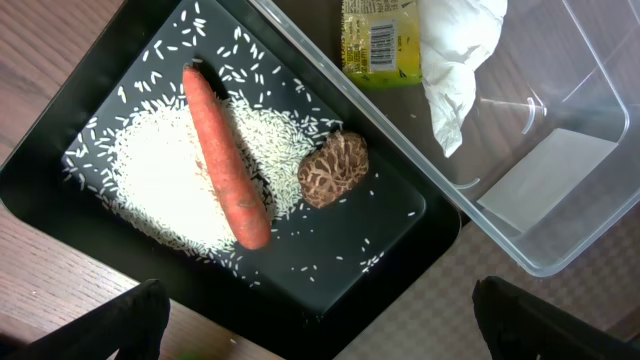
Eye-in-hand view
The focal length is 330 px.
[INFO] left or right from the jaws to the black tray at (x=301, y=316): left
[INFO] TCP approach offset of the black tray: 150 millimeters
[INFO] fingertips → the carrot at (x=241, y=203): 146 millimeters
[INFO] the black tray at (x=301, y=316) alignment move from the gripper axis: 19 millimeters to the left, then 180 millimeters down
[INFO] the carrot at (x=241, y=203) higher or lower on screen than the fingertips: higher
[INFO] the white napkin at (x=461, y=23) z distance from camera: 218 millimeters
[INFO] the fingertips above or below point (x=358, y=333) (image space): above
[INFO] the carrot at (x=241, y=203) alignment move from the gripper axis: 56 millimeters to the left, then 43 millimeters down
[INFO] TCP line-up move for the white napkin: 94 millimeters to the right, then 72 millimeters up
